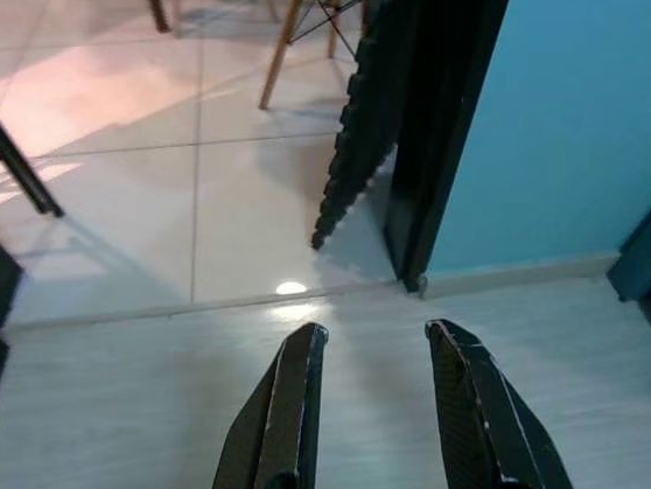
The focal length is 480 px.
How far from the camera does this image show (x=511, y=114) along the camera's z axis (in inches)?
24.34

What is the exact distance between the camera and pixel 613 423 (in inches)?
31.06

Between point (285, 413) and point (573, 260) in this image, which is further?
point (573, 260)

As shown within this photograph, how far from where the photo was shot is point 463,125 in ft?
2.093

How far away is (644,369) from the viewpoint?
0.844 metres

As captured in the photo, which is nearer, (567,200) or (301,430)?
(301,430)

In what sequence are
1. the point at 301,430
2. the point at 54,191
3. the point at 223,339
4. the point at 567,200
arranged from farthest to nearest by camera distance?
the point at 54,191 → the point at 223,339 → the point at 567,200 → the point at 301,430

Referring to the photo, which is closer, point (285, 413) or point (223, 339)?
point (285, 413)

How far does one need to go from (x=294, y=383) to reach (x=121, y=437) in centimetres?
85.6

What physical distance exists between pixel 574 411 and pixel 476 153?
494mm

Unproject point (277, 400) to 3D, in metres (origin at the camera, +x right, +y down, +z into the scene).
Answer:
(-0.008, 0.026, 0.078)

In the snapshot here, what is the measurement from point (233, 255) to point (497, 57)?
25.61 inches

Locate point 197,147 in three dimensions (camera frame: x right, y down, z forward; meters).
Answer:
(-0.325, -0.247, 1.232)

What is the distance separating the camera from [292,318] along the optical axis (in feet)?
3.012

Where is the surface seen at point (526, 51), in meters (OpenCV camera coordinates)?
(0.236, -0.225, 0.548)

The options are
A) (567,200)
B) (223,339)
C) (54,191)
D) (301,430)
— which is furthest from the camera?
(54,191)

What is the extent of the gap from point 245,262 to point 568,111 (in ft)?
2.151

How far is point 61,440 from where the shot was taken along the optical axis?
0.806 m

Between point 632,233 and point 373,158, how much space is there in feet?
1.749

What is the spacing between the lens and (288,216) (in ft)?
3.560

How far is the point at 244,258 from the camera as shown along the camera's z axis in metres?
1.006

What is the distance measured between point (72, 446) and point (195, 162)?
0.678 metres

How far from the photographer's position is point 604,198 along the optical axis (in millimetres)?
788
